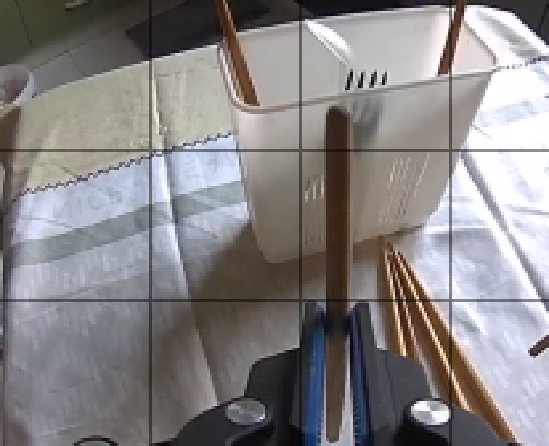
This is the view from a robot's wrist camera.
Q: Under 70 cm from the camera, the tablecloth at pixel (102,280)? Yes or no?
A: yes
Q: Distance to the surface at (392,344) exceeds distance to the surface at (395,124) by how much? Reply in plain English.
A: The gap is 6.7 cm.
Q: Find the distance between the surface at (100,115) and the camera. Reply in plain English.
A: I'd estimate 44.2 cm.
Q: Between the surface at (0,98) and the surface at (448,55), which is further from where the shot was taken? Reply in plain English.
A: The surface at (0,98).
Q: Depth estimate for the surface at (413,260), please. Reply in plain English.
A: Depth: 34.4 cm.
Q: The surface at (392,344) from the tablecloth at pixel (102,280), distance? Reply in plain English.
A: About 21.3 cm.
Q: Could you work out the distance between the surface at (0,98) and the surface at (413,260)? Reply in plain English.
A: Approximately 147.3 cm.
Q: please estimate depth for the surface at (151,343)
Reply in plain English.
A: The camera is 32.0 cm from the surface at (151,343).
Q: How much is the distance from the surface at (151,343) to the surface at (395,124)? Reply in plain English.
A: My estimate is 21.2 cm.
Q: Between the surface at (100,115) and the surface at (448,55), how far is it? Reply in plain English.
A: Roughly 32.4 cm in a straight line.
